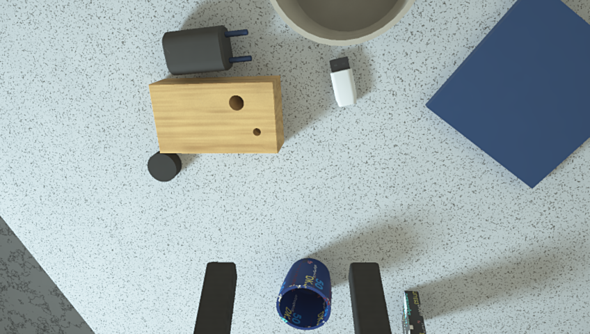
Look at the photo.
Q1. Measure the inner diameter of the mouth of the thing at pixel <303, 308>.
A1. 41 mm

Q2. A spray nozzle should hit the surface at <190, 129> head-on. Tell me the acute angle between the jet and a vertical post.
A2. 0 deg

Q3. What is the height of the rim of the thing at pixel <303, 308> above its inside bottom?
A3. 41 mm

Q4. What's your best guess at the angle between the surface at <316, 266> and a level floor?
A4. 82 deg

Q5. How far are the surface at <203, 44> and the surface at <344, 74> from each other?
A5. 107 mm

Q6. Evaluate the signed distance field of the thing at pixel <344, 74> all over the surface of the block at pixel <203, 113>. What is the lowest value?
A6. 40 mm

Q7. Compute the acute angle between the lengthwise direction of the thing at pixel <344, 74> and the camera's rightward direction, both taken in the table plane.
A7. 76 deg

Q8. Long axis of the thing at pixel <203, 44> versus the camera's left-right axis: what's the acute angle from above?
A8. 7 deg

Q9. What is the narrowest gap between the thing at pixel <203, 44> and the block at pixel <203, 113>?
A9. 4 mm

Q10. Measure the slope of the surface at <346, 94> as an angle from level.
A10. 1 deg

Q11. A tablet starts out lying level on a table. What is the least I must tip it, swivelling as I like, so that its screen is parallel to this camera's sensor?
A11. 23 deg

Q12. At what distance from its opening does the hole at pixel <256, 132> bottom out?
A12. 8 mm

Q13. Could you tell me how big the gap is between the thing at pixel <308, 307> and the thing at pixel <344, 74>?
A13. 144 mm

